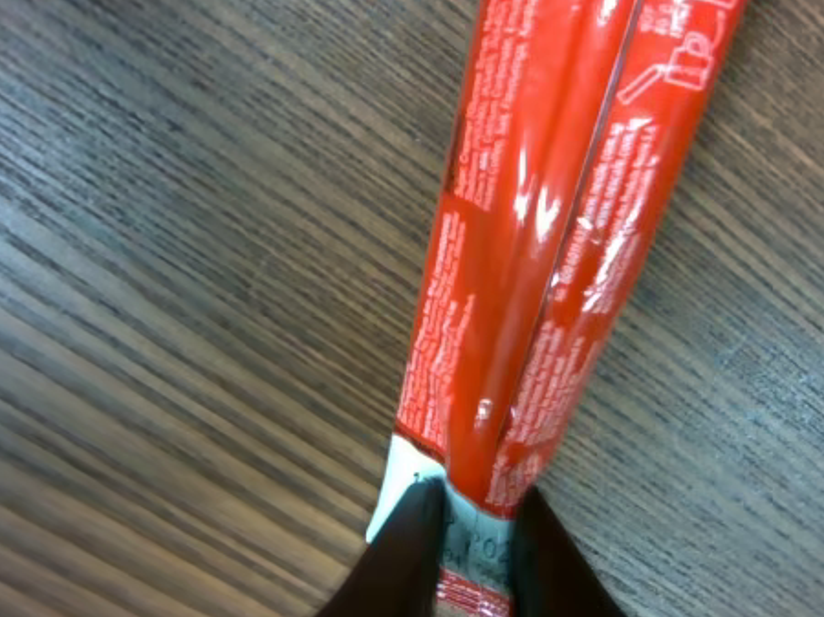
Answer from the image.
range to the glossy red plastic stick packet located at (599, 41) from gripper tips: 3 in
